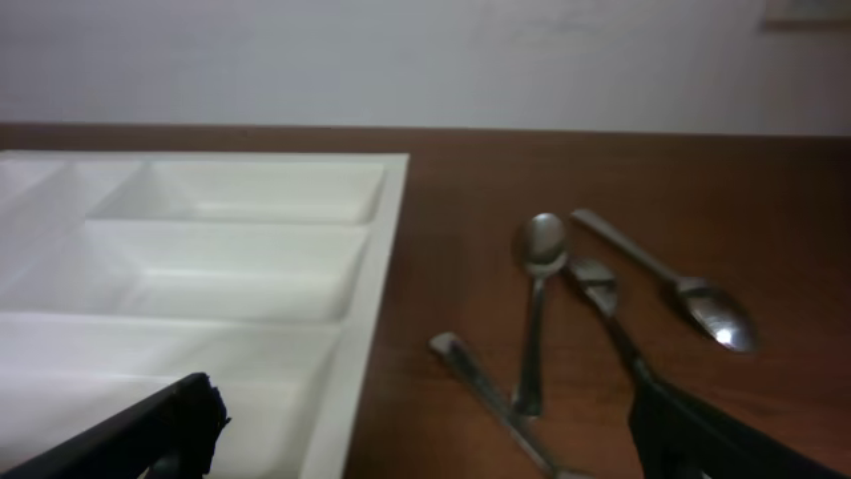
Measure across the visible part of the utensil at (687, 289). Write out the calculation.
Physical size ≈ 18.9 cm
Edges: (587, 209), (755, 344)
Size in pixels = √((755 − 587)² + (344 − 209)²) = 216 px
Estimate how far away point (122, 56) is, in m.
0.617
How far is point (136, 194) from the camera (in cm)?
42.9
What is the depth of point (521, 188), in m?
0.498
